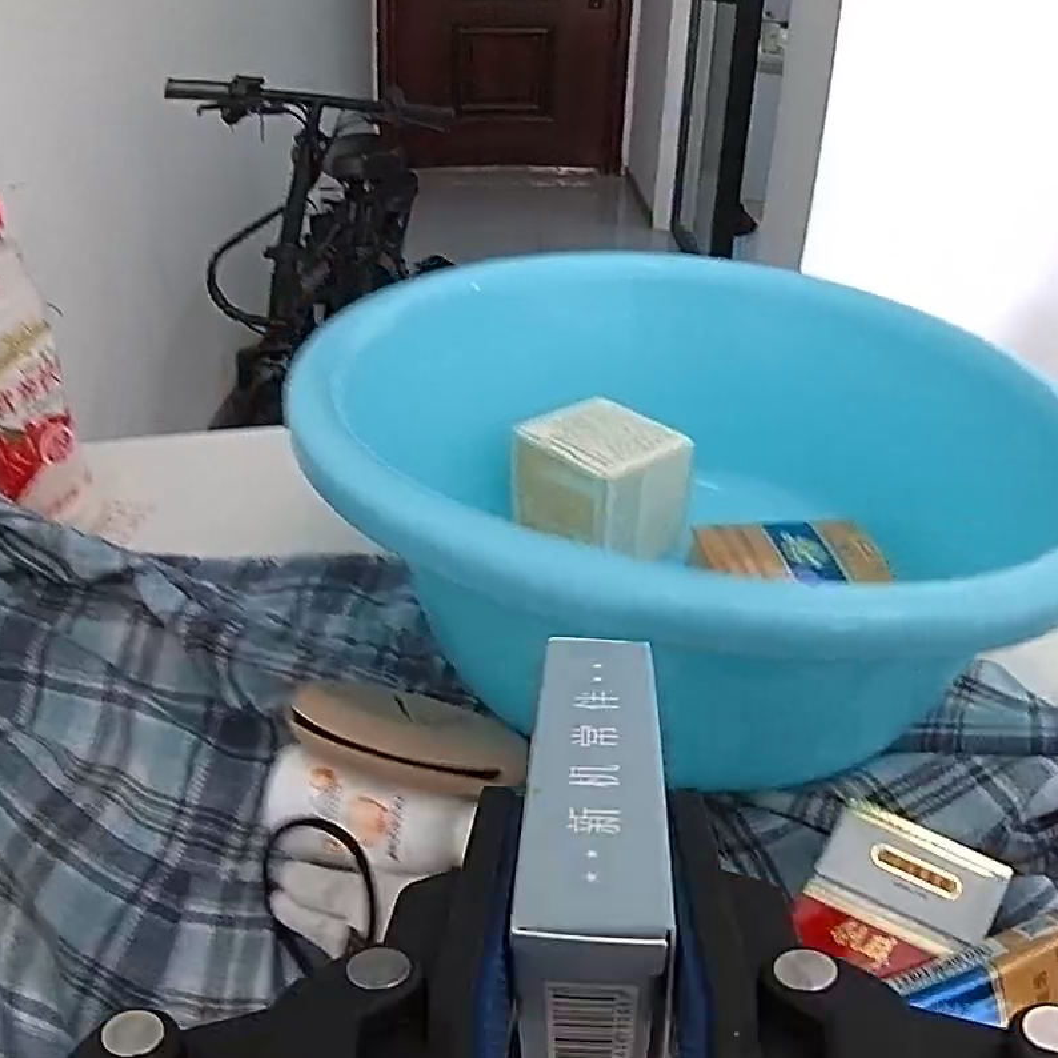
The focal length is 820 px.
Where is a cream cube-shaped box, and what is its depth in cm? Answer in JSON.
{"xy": [601, 477], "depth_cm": 32.8}
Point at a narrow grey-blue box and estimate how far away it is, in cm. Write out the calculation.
Position in the image: (594, 820)
Edges: (516, 871), (672, 884)
Apparent span = √((672 - 516)² + (884 - 871)²) = 157 px
Physical span ≈ 1.8 cm
Depth = focal length · physical span / apparent span = 820 · 1.8 / 157 = 9.4 cm
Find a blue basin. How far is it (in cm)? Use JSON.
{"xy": [1032, 577], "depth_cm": 17.8}
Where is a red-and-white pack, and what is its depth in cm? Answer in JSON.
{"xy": [898, 886], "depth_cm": 20.8}
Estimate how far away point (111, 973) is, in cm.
21.0
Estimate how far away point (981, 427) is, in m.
0.33
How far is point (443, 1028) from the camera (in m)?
0.07
